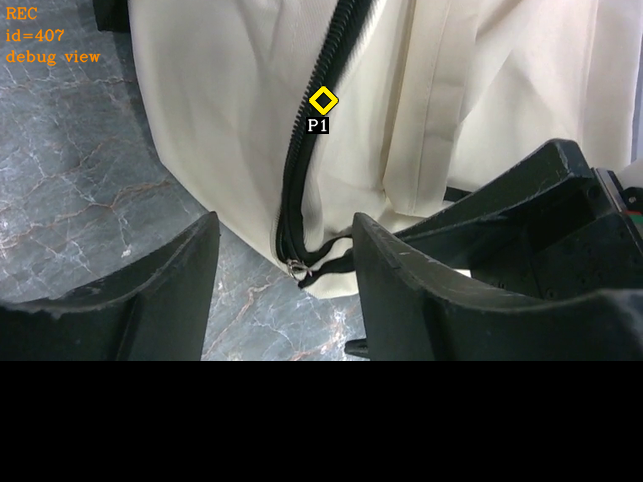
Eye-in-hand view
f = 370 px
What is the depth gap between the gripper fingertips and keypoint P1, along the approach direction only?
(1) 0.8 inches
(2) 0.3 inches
2
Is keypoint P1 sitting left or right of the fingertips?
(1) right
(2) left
1
